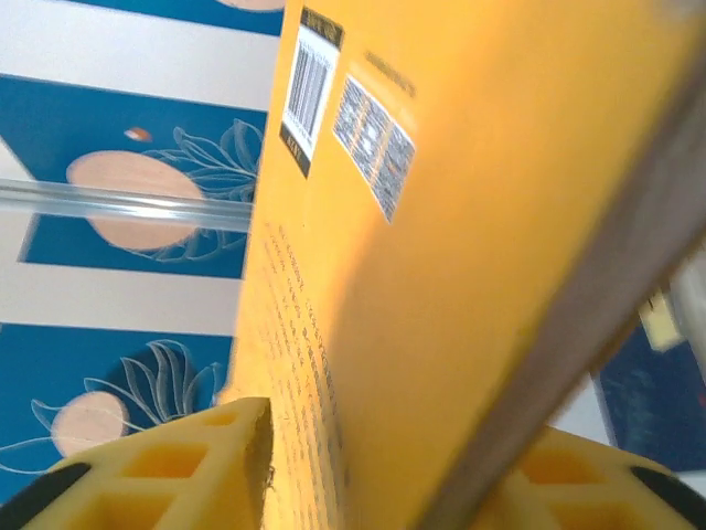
[request] Next, the distance between pixel (x=65, y=251) and pixel (x=188, y=317).
1) 0.157 m
2) 0.251 m
[reply] 2
[request] depth from camera for pixel (x=65, y=251)
1) 0.380 m
2) 0.765 m
[reply] 2
[request] In the actual world, pixel (x=20, y=277) is how far from pixel (x=252, y=67)?
1) 1.539 m
2) 2.573 m
3) 0.920 m
4) 0.550 m
[reply] 4
